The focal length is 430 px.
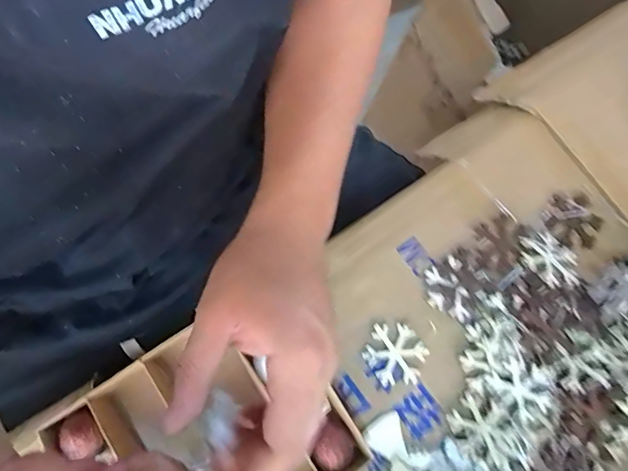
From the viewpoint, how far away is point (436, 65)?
80.9 centimetres

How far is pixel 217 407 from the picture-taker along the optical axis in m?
0.222

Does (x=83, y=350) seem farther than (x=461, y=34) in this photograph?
No

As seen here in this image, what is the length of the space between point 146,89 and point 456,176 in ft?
1.010

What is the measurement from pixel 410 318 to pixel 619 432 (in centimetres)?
19.1

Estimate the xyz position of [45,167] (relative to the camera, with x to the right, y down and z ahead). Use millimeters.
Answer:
(-150, -38, 228)

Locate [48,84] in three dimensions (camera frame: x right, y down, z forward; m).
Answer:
(-0.127, -0.072, 0.195)

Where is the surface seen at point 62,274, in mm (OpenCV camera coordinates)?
(-175, 27, 285)

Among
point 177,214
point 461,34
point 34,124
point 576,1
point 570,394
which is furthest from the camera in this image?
point 576,1

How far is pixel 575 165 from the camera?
448mm

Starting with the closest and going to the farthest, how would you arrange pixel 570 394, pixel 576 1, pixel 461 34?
pixel 570 394
pixel 461 34
pixel 576 1

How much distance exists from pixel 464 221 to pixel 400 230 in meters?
0.059

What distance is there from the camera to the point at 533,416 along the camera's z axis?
1.257 ft

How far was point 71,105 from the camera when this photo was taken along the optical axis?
0.209 meters

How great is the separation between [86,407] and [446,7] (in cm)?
78.5

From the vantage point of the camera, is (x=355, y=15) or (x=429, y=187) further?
(x=429, y=187)

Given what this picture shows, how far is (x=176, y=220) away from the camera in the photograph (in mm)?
302

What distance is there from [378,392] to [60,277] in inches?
10.84

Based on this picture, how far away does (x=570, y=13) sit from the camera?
1047mm

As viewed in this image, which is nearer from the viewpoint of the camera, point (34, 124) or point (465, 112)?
point (34, 124)

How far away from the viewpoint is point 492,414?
0.377 m

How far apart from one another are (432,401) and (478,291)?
10.6 cm

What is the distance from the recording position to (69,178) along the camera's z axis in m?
0.239
